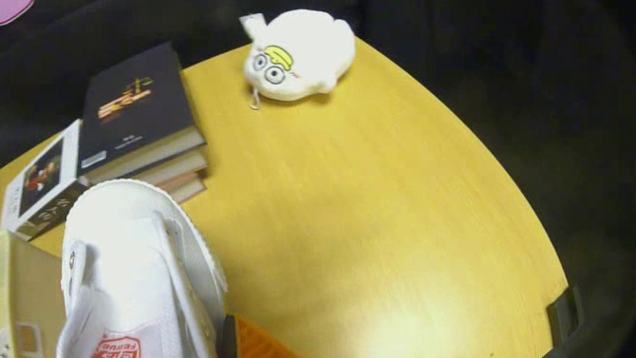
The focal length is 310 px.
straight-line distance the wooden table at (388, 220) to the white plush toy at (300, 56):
28.2 centimetres
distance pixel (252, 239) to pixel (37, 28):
66.5 centimetres
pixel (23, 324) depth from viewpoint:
14.4 centimetres
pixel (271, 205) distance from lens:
38.8 centimetres
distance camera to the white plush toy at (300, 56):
42.2 centimetres
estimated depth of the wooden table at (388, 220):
35.8 centimetres
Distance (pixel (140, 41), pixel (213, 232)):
54.3 centimetres
